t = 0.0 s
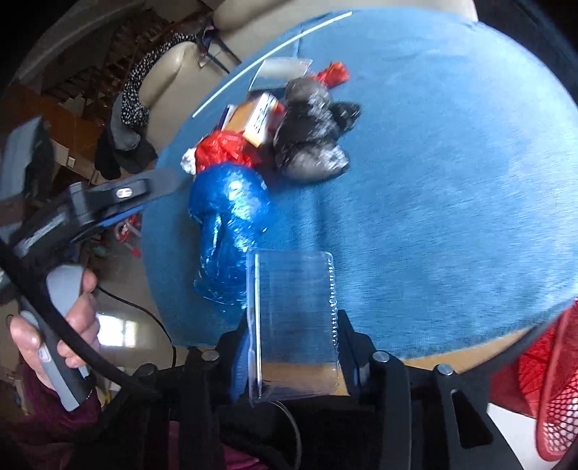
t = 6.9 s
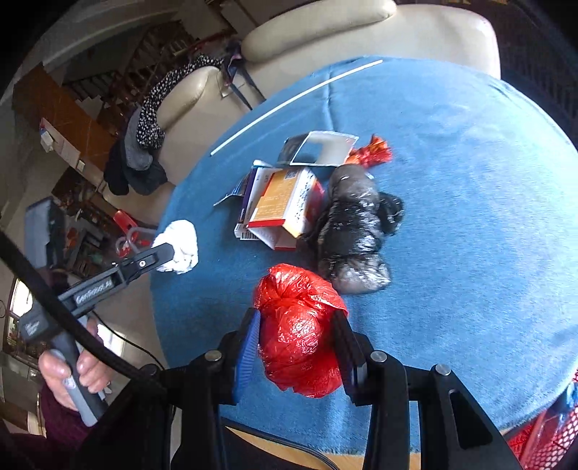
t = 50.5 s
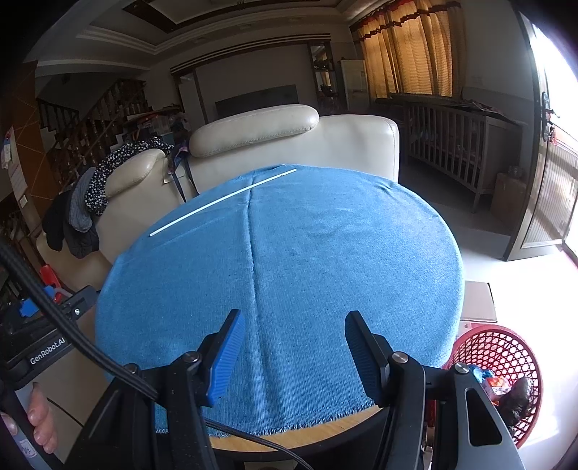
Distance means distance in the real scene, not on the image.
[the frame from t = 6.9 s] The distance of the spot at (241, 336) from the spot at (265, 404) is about 12.9 cm.
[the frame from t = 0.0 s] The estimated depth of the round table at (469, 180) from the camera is 11.7 cm.
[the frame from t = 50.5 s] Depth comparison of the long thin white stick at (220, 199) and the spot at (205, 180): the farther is the spot at (205, 180).
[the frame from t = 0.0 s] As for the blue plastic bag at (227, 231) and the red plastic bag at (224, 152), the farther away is the red plastic bag.
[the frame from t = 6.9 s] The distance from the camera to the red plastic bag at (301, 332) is 10.3 cm.
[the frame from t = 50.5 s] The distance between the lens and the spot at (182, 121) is 335.4 cm.
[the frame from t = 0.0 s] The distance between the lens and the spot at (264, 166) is 23.1 cm.
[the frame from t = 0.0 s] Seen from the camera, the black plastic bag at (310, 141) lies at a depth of 16.5 cm.
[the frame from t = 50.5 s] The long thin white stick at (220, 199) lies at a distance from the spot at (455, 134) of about 195.8 cm.
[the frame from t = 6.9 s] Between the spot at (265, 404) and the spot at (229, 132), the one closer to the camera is the spot at (265, 404).
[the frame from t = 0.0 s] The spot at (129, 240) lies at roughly 189.0 cm from the camera.
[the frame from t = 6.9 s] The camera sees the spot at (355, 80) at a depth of 39.8 cm.
